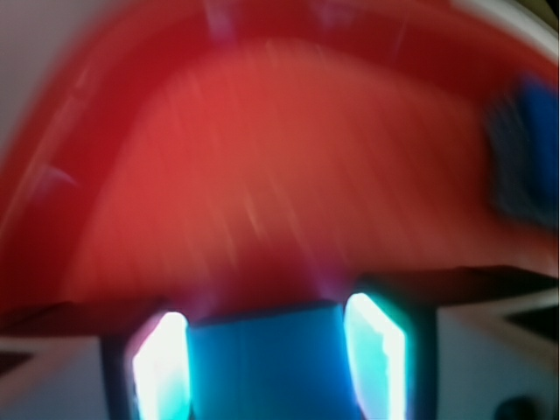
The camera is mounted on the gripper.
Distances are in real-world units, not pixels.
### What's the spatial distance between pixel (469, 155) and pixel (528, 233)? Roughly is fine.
around 1 inch

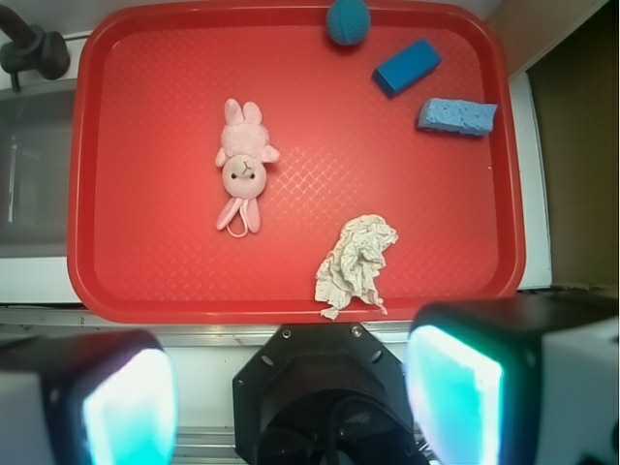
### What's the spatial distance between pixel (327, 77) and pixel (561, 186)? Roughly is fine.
around 10 inches

